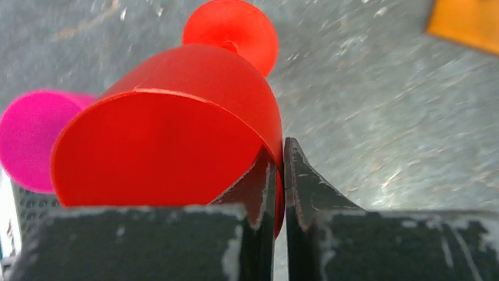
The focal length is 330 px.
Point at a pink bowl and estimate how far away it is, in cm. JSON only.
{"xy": [40, 112], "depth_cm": 27.1}
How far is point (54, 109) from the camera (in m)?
0.273
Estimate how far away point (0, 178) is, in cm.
43.4
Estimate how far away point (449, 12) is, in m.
0.405
